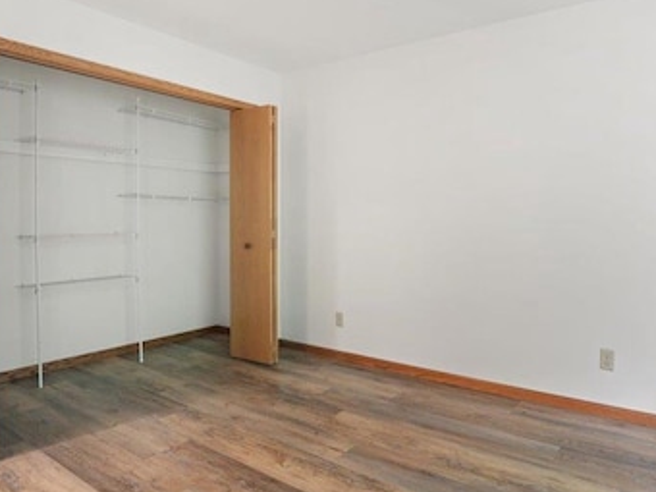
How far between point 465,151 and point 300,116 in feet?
5.67

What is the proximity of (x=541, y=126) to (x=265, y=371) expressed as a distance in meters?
2.76

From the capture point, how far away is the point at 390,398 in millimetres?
3028

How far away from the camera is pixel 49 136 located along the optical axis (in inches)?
158

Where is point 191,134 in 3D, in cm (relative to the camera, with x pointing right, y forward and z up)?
(-129, 494, 114)

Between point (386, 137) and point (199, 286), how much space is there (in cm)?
265

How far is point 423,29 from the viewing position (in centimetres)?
313

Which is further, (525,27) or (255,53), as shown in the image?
(255,53)

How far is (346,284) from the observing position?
12.8 ft

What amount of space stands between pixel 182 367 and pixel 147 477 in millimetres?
1758

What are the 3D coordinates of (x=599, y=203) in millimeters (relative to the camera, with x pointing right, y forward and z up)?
(1650, 2482, 260)

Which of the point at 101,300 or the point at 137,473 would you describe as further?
the point at 101,300

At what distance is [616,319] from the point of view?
7.99 ft

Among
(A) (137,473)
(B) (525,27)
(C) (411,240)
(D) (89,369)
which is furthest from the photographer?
(D) (89,369)

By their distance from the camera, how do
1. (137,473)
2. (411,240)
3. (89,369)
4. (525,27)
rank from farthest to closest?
1. (89,369)
2. (411,240)
3. (525,27)
4. (137,473)

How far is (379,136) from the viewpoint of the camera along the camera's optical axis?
365cm

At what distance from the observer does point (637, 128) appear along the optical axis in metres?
2.33

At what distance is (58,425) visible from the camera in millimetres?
2953

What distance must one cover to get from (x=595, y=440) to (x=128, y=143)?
434 cm

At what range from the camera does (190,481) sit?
7.24 feet

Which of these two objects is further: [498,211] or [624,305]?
[498,211]

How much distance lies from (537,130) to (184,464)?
2732 mm

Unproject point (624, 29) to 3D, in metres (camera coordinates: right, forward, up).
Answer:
(1.75, 2.37, 1.28)
